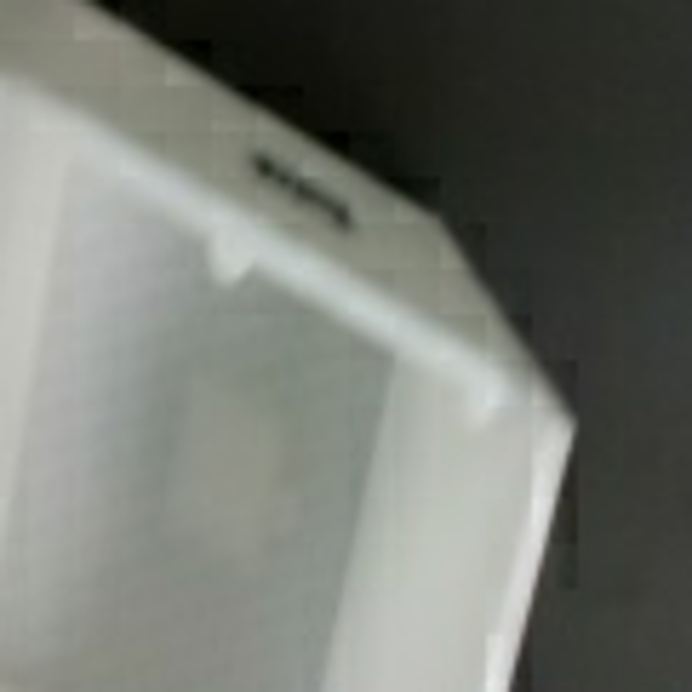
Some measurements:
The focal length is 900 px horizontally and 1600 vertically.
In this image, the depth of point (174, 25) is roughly 22.7 centimeters.
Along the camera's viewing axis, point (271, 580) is 25.2 centimeters out.
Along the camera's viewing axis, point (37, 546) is 24.2 centimeters out.
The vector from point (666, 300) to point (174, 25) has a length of 13.9 centimeters.
